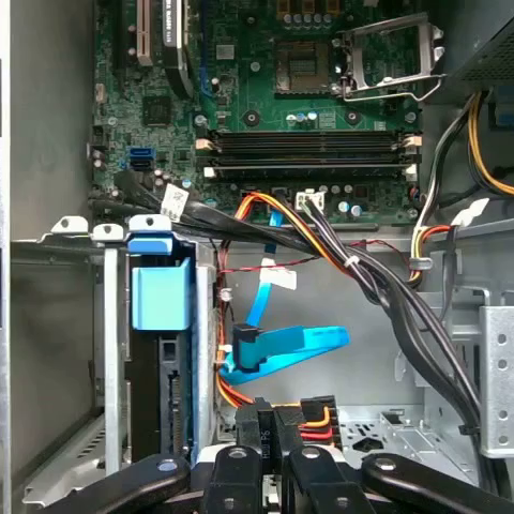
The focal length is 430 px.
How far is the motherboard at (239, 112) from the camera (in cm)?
32.2
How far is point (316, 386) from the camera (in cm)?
33.0
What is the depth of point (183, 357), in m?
0.185
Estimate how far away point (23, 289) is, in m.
0.228
